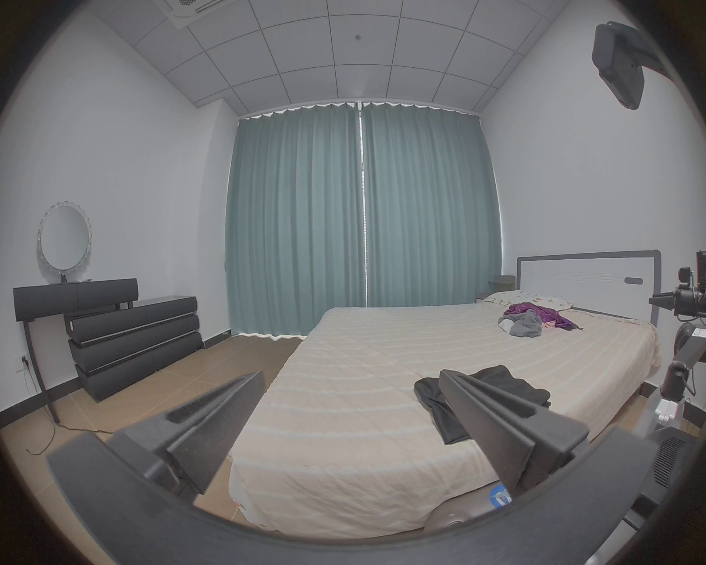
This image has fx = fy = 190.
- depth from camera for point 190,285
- It's about 5.1ft away.
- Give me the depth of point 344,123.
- 6.1ft from the camera.
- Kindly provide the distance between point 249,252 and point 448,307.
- That's roughly 7.0ft.
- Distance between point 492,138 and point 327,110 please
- roughly 6.9ft
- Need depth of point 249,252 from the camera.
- Around 6.5ft.
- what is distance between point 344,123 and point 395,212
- Around 4.2ft, point to point.
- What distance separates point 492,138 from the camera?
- Point 492,138 sits about 5.6ft away.
